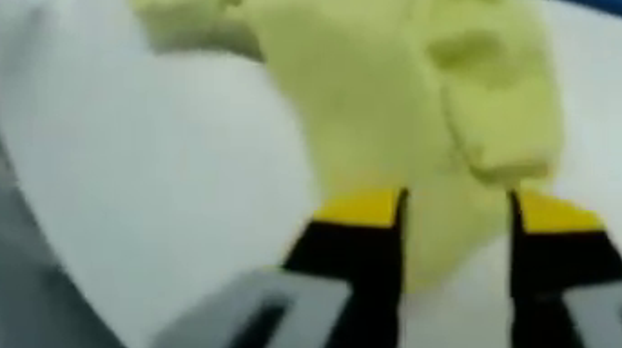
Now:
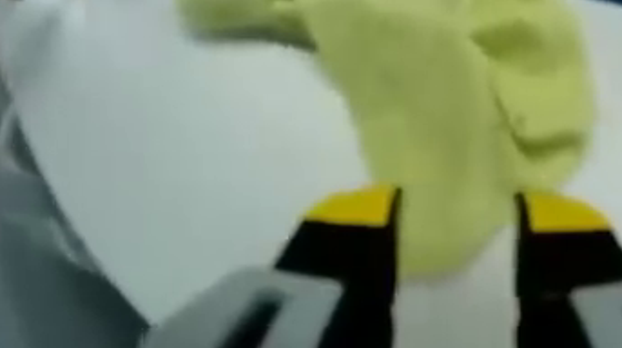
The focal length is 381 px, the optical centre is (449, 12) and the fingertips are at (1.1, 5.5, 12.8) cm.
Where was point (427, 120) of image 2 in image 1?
[376, 142]
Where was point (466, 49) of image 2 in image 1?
[419, 62]
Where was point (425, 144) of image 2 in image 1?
[373, 168]
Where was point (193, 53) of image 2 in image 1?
[148, 61]
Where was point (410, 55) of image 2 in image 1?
[360, 68]
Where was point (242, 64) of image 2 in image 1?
[194, 75]
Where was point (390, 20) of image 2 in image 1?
[341, 29]
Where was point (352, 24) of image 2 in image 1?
[301, 33]
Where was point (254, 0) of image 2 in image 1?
[206, 6]
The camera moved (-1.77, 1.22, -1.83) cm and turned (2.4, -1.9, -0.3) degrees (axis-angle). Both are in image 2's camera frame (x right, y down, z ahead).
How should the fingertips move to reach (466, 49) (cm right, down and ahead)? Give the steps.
Same point in image 1: (419, 62)
Lens distortion: small
With the camera's turn undone = (419, 62) rotated by (-2.4, 1.9, 0.3) degrees = (431, 78)
Parallax in x = 431 − 466 = -35 px
Pixels from centre = 431 − 449 = -18 px
Depth = (focal length × move right − pixels from centre × move ahead) ÷ parallax = (381 × (-1.77) − (-18) × (-1.83)) ÷ (-35) = (-674.37 − 32.94) ÷ (-35) = -707.31 ÷ (-35) = 20.2 cm
Right of the camera = (x − centre x) × depth ÷ focal length = (466 − 449) × 20.2 ÷ 381 = 0.9 cm
Down from the camera = (y − centre y) × depth ÷ focal length = (49 − 12) × 20.2 ÷ 381 = 2.0 cm
From the fingertips = (right, down, depth) − fingertips = (0.9, 2.0, 20.2) − (1.1, 5.5, 12.8) = (-0.2, -3.5, 7.4) cm
Between the fingers? no
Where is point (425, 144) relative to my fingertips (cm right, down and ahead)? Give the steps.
Same point in image 1: (373, 168)
Lens distortion: too large to triangulate
Depth by eye ≈ 16.9 cm
Right of the camera ≈ -1.1 cm
Down from the camera ≈ 6.1 cm
From the fingertips = (right, down, depth) − fingertips = (-1.1, 6.1, 16.9) − (1.1, 5.5, 12.8) = (-2.2, 0.6, 4.1) cm
Between the fingers? no
